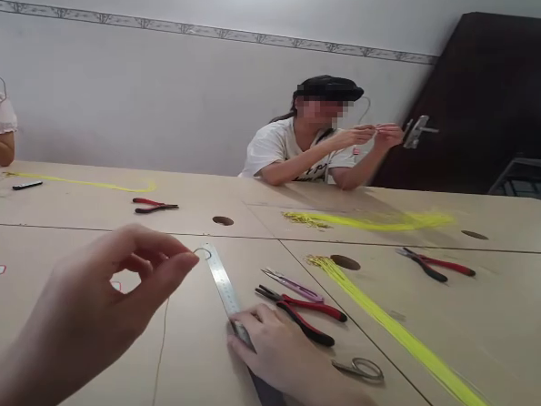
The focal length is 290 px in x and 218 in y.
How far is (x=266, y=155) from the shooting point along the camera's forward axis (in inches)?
46.44

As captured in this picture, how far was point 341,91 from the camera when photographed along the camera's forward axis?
113.7 centimetres

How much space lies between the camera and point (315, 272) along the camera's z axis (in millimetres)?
627

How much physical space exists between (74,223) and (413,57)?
2.58 metres

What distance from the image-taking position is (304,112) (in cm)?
113.5

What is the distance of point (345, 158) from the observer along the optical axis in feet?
4.49

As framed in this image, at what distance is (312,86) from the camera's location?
3.628 ft

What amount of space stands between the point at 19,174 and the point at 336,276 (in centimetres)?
90.6

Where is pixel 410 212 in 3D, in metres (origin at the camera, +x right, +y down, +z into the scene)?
(0.420, 0.025, 1.190)

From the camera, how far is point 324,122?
46.99 inches

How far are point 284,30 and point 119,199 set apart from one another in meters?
1.92

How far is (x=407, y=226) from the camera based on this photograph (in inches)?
40.45

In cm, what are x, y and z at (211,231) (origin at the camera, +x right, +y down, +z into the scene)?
(-13.1, 8.8, 66.4)

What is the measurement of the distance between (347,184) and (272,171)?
0.27m

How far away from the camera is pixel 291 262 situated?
0.64m

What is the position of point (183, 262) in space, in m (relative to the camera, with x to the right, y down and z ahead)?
(-0.047, 0.044, 0.161)
